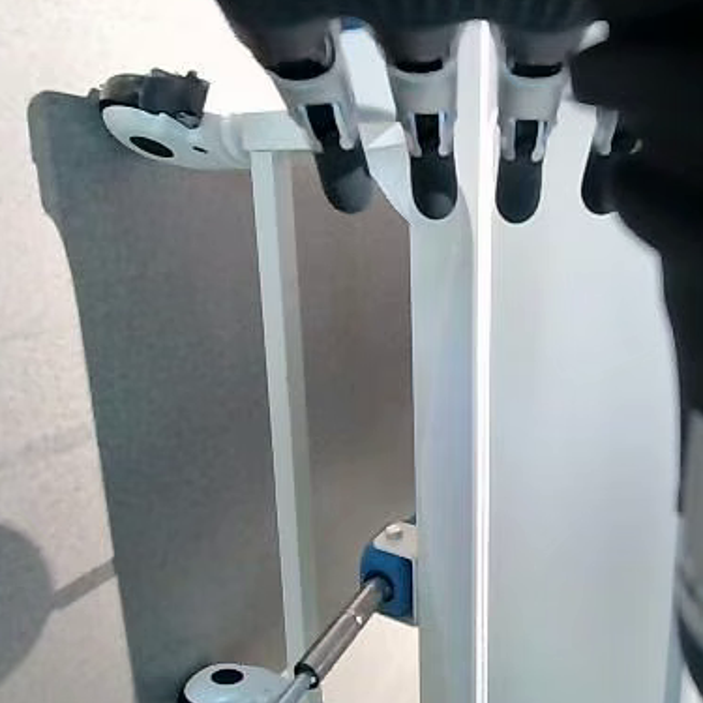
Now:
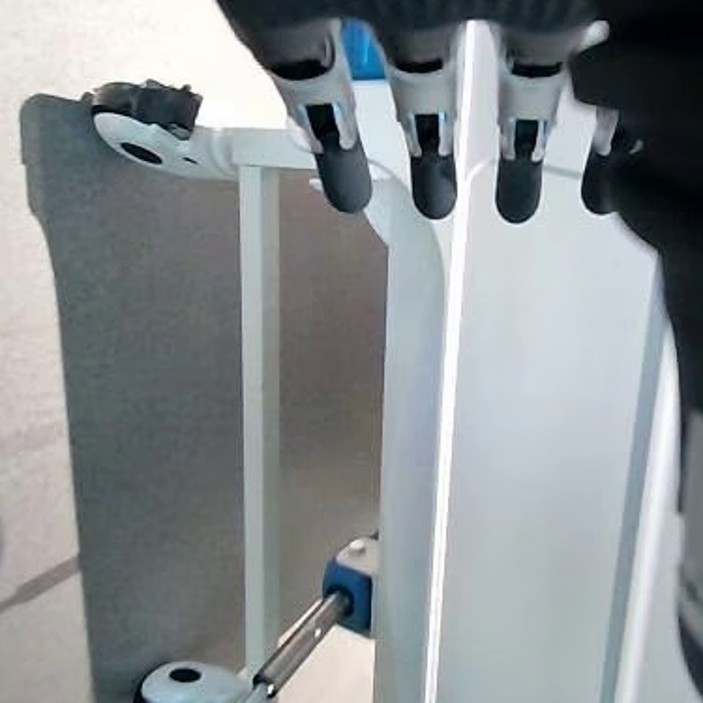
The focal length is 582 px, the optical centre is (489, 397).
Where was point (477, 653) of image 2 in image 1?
[525, 636]
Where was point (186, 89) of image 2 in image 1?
[192, 75]
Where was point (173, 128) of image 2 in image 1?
[181, 116]
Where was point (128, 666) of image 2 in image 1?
[169, 670]
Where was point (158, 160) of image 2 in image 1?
[168, 152]
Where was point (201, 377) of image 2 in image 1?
[225, 375]
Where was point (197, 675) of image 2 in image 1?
[240, 676]
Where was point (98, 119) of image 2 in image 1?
[106, 113]
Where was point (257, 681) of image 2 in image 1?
[299, 670]
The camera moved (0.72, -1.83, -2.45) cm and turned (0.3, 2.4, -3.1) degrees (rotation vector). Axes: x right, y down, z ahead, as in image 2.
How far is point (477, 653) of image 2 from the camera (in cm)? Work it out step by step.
Same point in image 1: (525, 636)
Lens distortion: small
Corrected for the turn = (525, 636) rotated by (-0.3, -2.4, 3.1) degrees = (488, 640)
Disparity in y = 640 - 653 = -13 px
Pixels from centre = 640 - 397 = 243 px
Depth = (focal length * move down - pixels from centre * move ahead) / disparity = (582 * (-1.83) - 243 * (-2.45)) / (-13) = (-1065.06 - (-595.35)) / (-13) = -469.71 / (-13) = 36.1 cm
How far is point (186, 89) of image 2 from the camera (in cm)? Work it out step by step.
Same point in image 1: (192, 75)
Lens distortion: small
Corrected for the turn = (192, 75) rotated by (-0.3, -2.4, 3.1) degrees = (180, 55)
Disparity in y = 55 - 89 = -34 px
Pixels from centre = 55 - 397 = -342 px
Depth = (focal length * move down - pixels from centre * move ahead) / disparity = (582 * (-1.83) - (-342) * (-2.45)) / (-34) = (-1065.06 - 837.9) / (-34) = -1902.96 / (-34) = 56.0 cm
